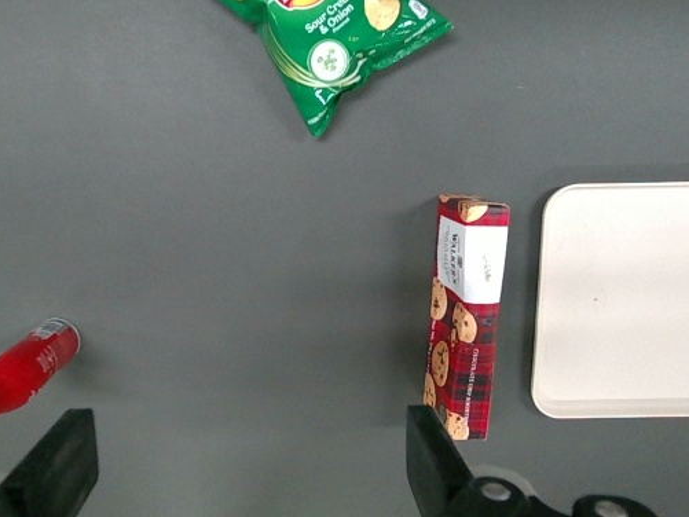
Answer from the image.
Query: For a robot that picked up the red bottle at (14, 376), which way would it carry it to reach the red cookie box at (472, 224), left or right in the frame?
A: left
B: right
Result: B
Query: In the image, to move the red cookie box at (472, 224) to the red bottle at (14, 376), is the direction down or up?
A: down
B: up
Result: A
